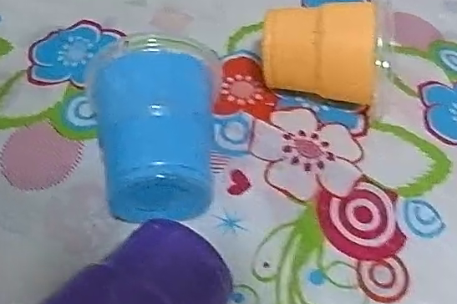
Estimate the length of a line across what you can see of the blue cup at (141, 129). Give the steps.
Actual size ≈ 5.8 cm
Edges: (98, 129), (212, 129)
Apparent size = 212 − 98 = 114 px
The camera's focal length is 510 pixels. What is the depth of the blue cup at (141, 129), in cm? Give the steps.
Depth = focal length × actual size ÷ apparent size = 510 × 5.8 ÷ 114 = 25.9 cm
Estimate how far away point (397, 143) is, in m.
0.302
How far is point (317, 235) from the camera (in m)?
0.268
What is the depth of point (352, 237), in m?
0.266
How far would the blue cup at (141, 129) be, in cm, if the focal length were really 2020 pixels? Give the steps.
Depth = focal length × actual size ÷ apparent size = 2020 × 5.8 ÷ 114 = 102.8 cm
